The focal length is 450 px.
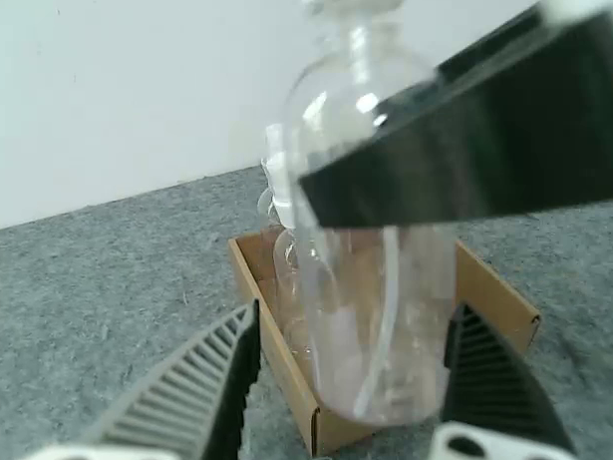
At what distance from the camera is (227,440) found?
0.091m

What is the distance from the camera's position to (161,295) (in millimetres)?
327

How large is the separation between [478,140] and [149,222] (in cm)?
36.1

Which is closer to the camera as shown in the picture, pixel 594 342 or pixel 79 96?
pixel 594 342

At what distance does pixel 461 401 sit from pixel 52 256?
366 millimetres

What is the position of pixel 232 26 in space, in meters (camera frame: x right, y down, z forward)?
(-0.070, -0.194, 0.432)

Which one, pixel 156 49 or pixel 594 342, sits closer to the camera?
pixel 594 342

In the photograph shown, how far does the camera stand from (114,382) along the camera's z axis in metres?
0.275

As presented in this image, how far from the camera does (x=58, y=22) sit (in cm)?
38.0

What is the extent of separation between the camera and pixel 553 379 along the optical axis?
0.281 meters

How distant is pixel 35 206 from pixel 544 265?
0.479 m

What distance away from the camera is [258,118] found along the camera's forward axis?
0.501 meters

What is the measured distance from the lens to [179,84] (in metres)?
0.449

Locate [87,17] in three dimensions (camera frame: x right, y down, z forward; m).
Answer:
(-0.186, -0.180, 0.385)

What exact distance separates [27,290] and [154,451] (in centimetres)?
32.4

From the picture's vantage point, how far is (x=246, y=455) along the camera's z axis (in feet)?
0.780

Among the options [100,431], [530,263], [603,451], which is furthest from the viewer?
[530,263]

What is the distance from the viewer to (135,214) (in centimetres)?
39.8

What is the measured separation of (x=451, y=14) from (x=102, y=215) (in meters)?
0.428

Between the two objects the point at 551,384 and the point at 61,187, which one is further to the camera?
the point at 61,187

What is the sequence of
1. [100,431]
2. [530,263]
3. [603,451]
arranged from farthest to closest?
[530,263] → [603,451] → [100,431]

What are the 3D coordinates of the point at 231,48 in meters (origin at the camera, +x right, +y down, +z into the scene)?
(-0.073, -0.178, 0.445)

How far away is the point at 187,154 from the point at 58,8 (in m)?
0.172
